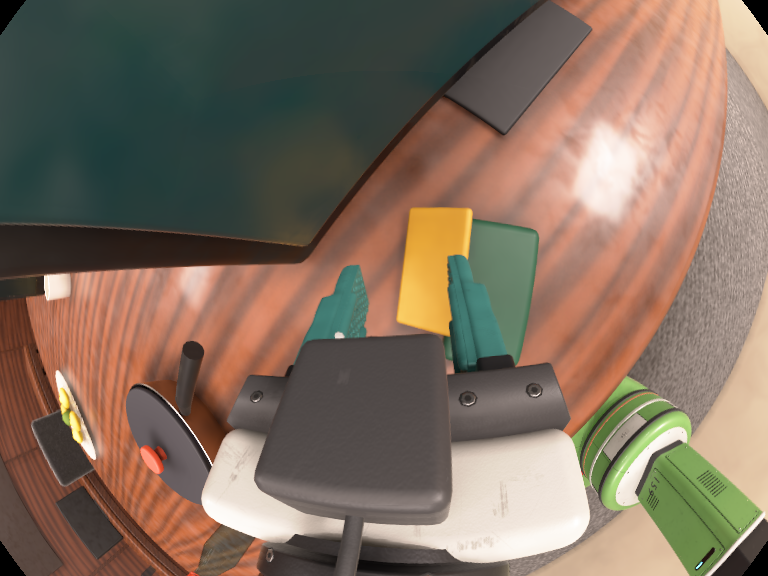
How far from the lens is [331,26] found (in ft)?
0.214

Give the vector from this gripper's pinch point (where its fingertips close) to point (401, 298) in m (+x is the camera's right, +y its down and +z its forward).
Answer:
(0.002, 0.013, 0.080)

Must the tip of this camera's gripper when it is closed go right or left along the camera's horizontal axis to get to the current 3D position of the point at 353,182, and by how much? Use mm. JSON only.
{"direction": "left", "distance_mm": 34}

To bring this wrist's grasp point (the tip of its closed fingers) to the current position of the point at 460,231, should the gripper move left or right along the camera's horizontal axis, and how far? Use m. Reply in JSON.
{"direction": "right", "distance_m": 0.046}

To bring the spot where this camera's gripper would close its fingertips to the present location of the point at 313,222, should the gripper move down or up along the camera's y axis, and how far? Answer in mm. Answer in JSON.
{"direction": "up", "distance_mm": 40}

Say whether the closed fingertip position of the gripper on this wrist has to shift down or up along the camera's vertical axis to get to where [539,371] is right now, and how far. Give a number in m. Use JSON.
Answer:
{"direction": "down", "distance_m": 0.027}

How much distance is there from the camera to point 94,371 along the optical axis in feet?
1.259

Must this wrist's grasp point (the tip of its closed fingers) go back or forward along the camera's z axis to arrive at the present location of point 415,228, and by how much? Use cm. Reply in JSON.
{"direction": "forward", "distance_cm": 7.0}

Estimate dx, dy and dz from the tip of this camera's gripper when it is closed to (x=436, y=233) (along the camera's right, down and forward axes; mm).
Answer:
(29, -39, 58)

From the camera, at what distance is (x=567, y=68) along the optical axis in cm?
19.2

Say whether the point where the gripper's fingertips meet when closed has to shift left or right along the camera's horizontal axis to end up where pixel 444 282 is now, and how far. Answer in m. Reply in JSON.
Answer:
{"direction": "right", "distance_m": 0.034}

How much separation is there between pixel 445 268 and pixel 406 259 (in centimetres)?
3.8

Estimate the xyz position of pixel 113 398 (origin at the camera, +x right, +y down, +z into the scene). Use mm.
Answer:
(-606, 248, 371)

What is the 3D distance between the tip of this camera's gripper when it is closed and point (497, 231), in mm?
98

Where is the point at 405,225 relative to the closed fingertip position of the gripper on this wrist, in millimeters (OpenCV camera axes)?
(6, -51, 83)

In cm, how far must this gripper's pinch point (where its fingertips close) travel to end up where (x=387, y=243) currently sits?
9.4

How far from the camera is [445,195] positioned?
0.232 m

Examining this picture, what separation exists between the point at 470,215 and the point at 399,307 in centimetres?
9.8

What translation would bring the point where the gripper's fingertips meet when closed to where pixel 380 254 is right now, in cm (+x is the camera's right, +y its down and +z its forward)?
(-1.6, -2.6, 8.9)

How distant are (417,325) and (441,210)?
96 millimetres
